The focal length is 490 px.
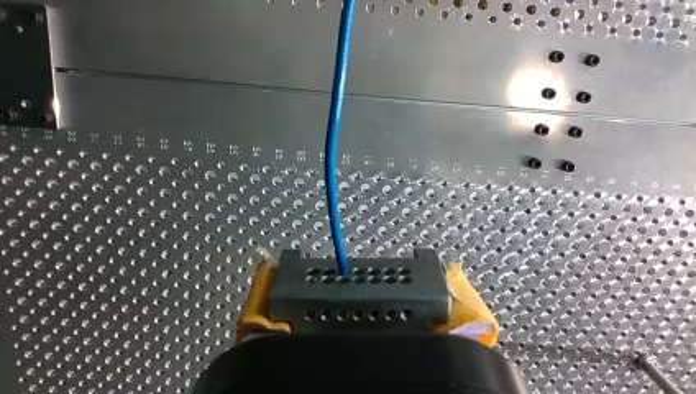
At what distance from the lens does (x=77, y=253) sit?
46.5 cm

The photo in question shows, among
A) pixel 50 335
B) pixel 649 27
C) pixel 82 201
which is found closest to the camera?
pixel 649 27

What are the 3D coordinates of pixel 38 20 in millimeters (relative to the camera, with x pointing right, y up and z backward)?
(-251, 153, -398)

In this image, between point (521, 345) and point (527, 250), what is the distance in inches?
4.12

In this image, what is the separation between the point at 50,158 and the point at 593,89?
0.475 metres

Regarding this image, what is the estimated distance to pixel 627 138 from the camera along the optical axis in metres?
0.436

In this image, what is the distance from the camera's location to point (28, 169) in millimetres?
440

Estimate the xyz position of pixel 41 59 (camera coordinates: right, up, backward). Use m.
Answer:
(-0.254, 0.124, -0.408)

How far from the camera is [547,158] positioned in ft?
1.446

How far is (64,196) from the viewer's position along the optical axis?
1.473 ft

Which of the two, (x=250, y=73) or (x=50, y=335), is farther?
(x=50, y=335)

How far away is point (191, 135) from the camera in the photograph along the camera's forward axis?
1.418 feet

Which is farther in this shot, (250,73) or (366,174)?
(366,174)

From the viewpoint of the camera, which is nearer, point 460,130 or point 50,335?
point 460,130

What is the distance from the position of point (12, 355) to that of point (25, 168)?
0.654 ft

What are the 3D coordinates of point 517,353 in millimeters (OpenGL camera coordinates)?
(170, -145, -502)

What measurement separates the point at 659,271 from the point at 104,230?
0.526 m

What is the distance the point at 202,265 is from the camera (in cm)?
47.3

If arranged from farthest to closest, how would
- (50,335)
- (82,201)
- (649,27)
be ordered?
1. (50,335)
2. (82,201)
3. (649,27)

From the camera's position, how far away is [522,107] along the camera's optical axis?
42.7 cm

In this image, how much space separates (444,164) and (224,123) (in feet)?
0.646

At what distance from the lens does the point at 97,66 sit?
0.414 m

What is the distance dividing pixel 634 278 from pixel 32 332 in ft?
1.936
